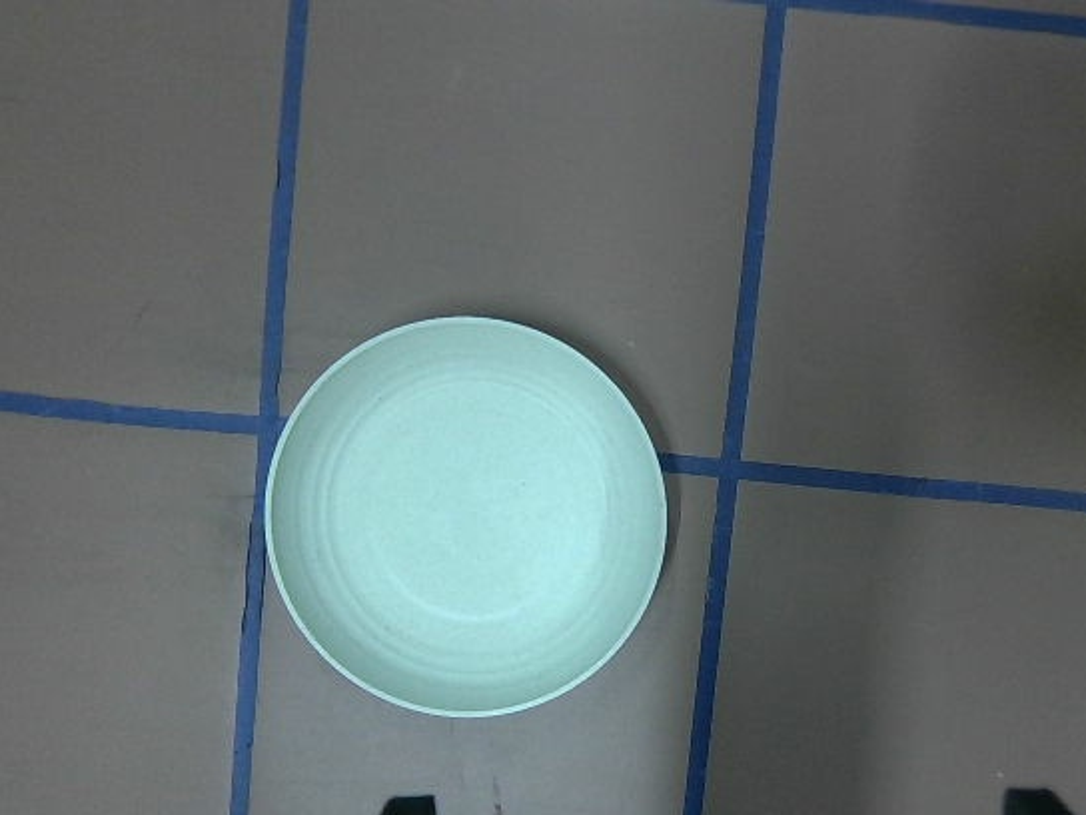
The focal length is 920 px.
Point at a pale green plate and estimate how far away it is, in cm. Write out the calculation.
Pixel: (468, 518)
Edges: (266, 517), (667, 517)
Apparent span = 667 - 266 = 401 px
Real span ≈ 20.1 cm
Depth = focal length * real span / apparent span = 920 * 20.1 / 401 = 46.1 cm
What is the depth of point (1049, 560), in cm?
48.6
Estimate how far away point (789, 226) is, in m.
0.477
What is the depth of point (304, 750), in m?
0.497
